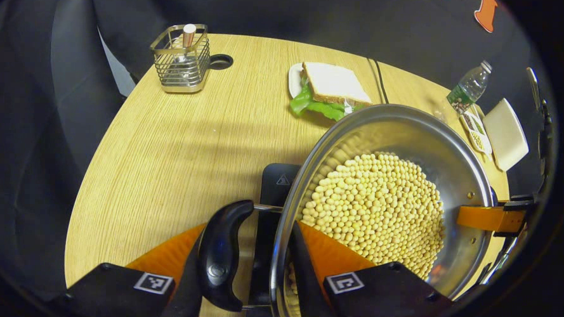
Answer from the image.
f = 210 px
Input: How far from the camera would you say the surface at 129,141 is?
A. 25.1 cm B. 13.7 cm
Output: A
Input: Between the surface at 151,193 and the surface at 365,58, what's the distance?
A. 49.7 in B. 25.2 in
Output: B
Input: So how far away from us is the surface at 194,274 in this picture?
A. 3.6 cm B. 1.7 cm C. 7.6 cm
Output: C
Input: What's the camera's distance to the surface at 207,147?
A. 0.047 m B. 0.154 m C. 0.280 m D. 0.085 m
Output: C
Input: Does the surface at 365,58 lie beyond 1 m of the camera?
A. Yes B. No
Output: B
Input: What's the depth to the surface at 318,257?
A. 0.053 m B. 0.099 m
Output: B
